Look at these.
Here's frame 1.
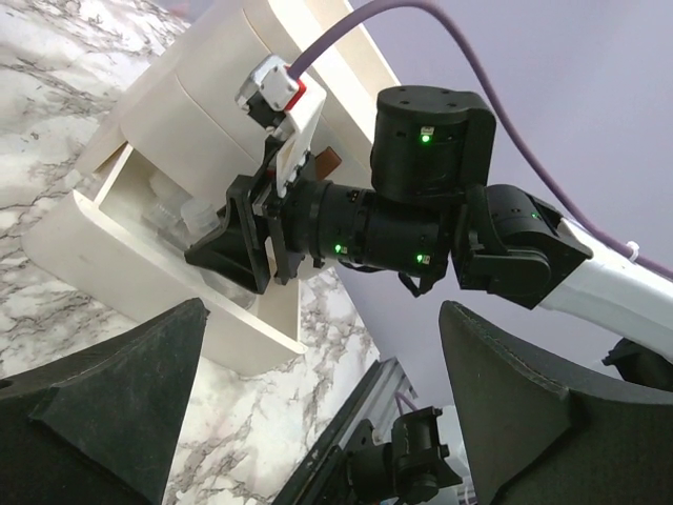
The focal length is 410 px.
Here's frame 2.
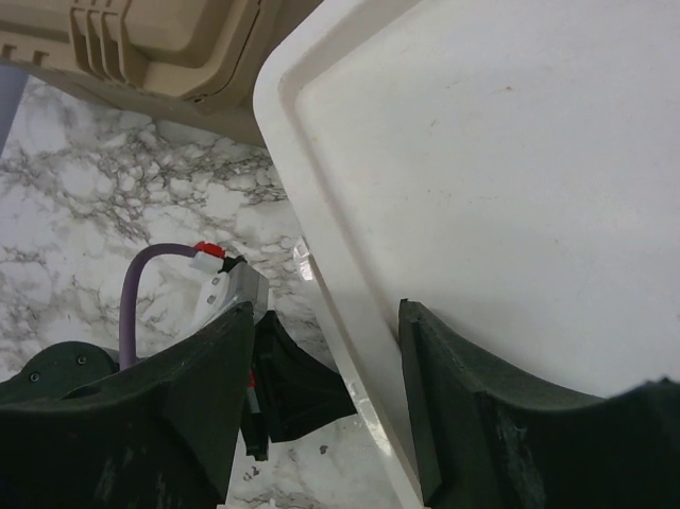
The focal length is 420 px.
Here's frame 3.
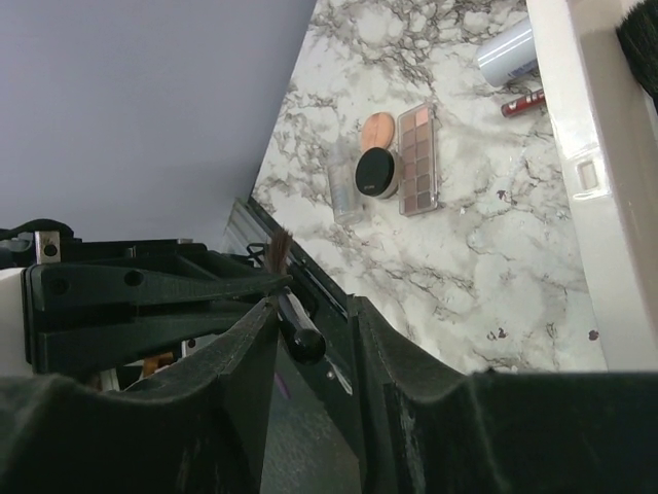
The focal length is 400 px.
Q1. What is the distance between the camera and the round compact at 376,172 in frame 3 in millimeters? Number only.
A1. 506

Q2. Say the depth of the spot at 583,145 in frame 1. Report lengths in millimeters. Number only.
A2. 603

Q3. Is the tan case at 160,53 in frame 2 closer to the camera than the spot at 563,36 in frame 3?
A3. No.

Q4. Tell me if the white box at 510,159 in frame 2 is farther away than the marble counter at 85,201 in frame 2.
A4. No.

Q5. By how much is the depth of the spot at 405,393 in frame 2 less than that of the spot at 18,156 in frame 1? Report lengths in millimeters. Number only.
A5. 221

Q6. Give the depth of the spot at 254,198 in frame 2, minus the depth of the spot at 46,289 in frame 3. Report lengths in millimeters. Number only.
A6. 291

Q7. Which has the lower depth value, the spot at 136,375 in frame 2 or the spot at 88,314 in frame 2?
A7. spot at 136,375 in frame 2

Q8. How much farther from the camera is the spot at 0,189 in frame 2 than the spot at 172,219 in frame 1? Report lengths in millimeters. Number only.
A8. 221

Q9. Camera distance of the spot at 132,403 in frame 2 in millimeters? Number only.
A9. 66

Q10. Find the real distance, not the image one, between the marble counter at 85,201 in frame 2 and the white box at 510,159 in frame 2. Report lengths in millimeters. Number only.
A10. 601

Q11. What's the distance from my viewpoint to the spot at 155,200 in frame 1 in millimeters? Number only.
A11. 450

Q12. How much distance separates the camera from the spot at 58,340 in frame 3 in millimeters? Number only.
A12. 191

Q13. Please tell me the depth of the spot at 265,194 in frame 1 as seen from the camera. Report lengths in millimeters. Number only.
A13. 274

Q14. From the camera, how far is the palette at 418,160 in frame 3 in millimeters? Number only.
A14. 480

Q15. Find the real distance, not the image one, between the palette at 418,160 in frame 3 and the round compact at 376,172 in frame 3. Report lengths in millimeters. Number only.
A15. 55

